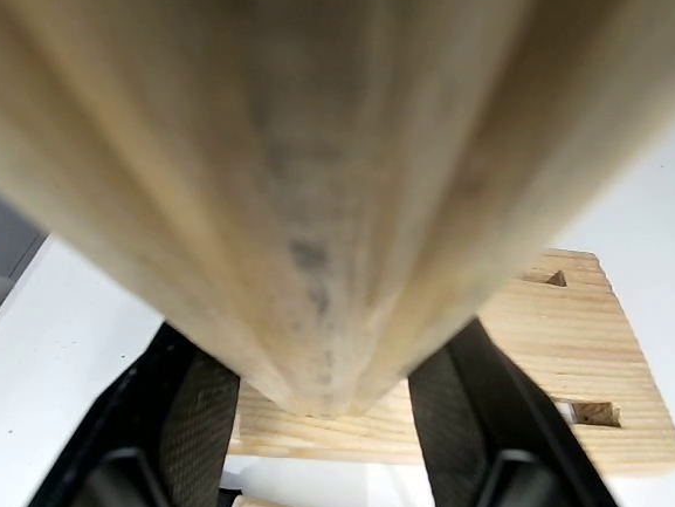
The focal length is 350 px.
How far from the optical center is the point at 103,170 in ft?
0.14

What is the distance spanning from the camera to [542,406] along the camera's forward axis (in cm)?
6.0

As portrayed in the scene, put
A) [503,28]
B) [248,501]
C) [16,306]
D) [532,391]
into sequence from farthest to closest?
[16,306]
[248,501]
[532,391]
[503,28]

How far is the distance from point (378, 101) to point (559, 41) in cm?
1.8

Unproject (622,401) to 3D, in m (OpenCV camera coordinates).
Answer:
(0.113, 0.058, 0.138)

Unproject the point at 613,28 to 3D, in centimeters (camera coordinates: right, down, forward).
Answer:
(2.7, -2.2, 3.5)

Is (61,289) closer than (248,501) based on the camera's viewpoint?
No

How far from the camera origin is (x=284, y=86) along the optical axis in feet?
0.12

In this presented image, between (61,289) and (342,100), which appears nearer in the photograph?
(342,100)

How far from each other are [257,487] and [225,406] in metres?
0.10

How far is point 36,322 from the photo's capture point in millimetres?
186

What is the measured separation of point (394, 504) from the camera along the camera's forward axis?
0.15m

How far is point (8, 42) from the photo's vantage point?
0.04m

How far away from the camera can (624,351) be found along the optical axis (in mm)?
150

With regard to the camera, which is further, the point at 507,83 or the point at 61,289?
the point at 61,289

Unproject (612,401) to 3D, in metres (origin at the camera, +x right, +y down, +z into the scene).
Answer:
(0.108, 0.058, 0.138)

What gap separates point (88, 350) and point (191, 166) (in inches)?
7.33

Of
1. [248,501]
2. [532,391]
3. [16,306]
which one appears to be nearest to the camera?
[532,391]

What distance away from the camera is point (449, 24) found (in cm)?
3.4

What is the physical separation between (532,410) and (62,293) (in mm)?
233

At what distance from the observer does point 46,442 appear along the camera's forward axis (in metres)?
0.15
